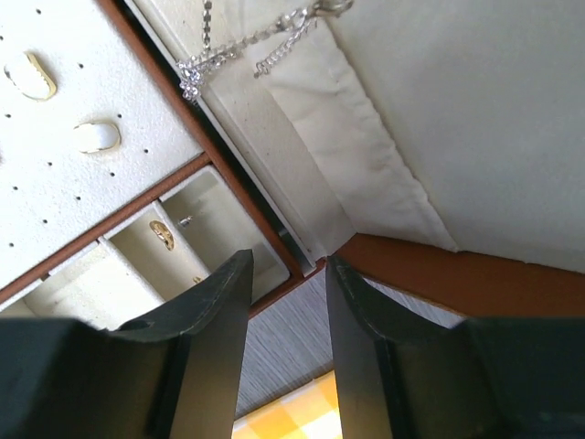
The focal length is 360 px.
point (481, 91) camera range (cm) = 7.2
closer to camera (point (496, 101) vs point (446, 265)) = point (496, 101)
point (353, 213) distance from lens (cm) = 14.8
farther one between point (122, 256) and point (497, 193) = point (122, 256)
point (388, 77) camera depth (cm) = 8.9
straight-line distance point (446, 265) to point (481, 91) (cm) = 5.6
